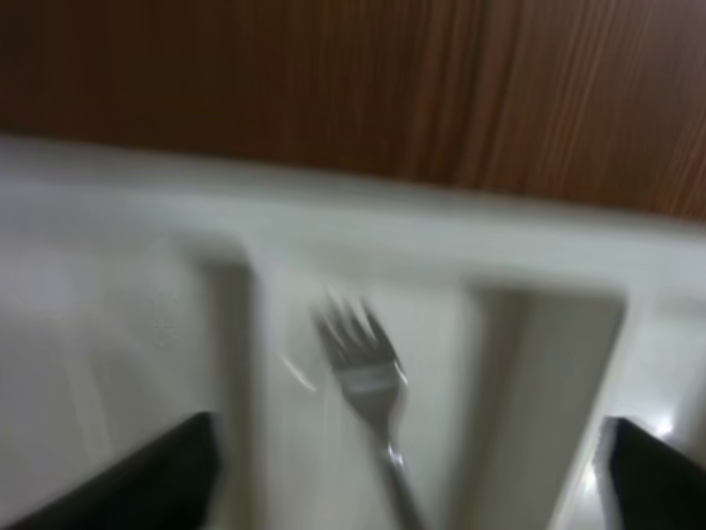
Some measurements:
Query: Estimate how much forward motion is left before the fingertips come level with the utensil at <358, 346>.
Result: 93 millimeters
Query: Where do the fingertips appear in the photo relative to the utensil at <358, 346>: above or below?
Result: below
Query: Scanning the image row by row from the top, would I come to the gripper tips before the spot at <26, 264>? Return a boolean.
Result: false
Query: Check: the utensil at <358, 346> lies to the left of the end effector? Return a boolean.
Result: true
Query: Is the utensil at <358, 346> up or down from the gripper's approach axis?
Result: down
